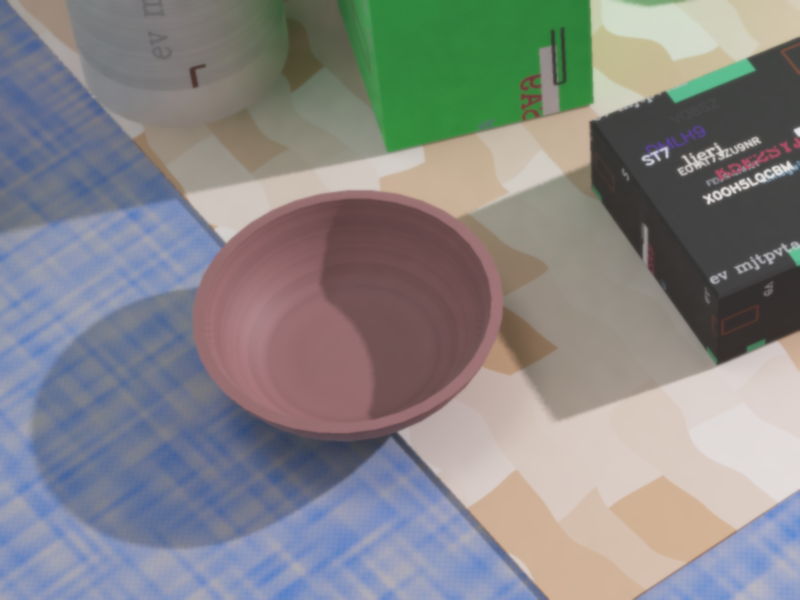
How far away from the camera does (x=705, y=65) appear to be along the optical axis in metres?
0.766

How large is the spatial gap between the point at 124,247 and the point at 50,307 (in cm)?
2.7

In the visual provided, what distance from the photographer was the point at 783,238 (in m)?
0.687

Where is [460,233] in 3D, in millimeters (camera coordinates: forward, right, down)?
(703, 16, -17)

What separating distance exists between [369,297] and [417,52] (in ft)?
0.221

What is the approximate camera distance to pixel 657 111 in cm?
71.8

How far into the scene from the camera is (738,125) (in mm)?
713

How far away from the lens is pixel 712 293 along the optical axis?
680 mm

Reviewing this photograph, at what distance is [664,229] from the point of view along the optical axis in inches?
27.37

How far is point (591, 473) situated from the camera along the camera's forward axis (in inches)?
26.81

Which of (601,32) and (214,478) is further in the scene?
(601,32)

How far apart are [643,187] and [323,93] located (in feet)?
0.372

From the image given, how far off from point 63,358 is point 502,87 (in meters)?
0.141

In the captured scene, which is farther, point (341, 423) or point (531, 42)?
point (531, 42)

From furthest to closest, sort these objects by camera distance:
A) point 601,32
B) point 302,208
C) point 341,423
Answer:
point 601,32 → point 302,208 → point 341,423

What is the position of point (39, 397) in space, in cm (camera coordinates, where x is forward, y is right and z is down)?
(71.2, -9.4, 2.5)

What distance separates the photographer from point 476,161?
75.0cm
